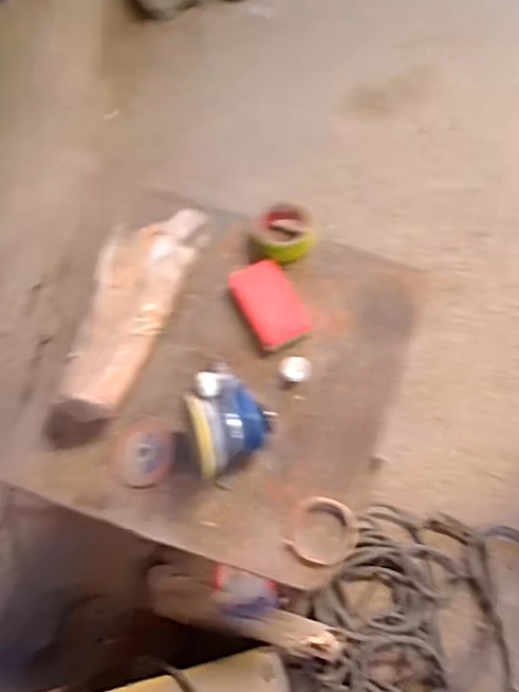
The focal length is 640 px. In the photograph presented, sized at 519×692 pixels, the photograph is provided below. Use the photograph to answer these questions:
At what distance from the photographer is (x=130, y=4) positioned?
203.6 centimetres

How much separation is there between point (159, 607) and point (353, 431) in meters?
0.56

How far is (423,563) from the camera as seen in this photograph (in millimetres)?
1206

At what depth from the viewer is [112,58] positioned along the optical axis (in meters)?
2.02

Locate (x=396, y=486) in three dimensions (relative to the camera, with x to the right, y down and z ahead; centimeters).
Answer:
(29.2, 29.3, 129.5)

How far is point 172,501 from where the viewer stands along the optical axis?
0.92 m

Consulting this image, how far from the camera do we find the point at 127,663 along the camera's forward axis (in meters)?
1.20

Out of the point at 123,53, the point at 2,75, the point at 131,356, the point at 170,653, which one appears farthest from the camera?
the point at 123,53

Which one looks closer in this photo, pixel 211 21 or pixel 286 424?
pixel 286 424

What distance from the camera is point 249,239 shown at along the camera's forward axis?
1.09m

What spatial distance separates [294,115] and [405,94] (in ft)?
0.98

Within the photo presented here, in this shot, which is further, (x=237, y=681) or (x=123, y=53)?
(x=123, y=53)

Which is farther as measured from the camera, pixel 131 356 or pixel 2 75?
pixel 2 75

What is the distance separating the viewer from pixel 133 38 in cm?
208.4

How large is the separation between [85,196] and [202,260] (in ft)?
2.51

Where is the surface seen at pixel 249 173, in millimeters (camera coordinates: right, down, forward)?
(-9, -424, 1641)

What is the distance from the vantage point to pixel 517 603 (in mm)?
1161

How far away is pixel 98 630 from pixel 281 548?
54.8cm

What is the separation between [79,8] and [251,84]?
0.53 metres

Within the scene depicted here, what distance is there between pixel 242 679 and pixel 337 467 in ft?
1.20

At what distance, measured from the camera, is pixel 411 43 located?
1724 millimetres

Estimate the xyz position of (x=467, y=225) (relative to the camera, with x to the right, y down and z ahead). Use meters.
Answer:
(0.514, -0.289, 1.517)

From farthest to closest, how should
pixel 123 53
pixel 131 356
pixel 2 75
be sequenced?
pixel 123 53 > pixel 2 75 > pixel 131 356
